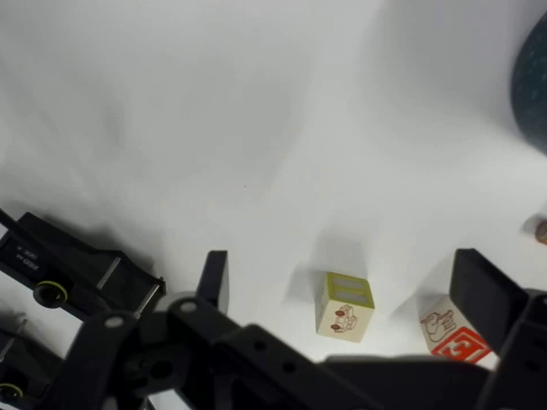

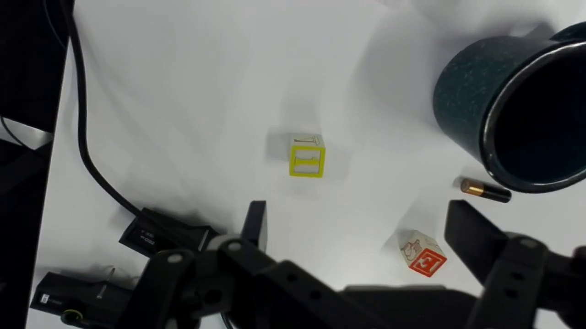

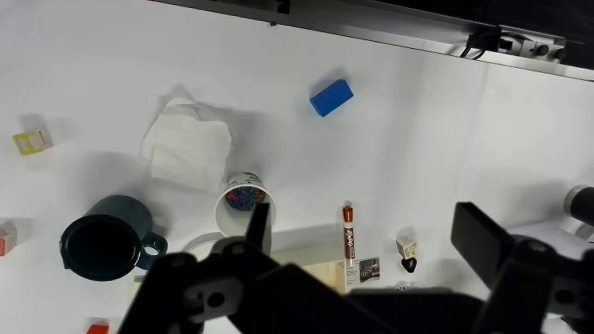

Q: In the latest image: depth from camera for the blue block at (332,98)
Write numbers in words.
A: fifty-four centimetres
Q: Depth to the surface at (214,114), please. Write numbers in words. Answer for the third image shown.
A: fifty-four centimetres
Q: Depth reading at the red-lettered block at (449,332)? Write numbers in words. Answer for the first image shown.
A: twenty-six centimetres
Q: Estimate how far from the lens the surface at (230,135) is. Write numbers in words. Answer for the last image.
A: fifty-three centimetres
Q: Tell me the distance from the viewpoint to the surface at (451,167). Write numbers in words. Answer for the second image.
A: thirty-three centimetres
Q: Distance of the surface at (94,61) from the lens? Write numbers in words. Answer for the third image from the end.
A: twenty-three centimetres
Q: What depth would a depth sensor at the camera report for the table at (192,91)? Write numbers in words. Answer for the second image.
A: twenty-nine centimetres
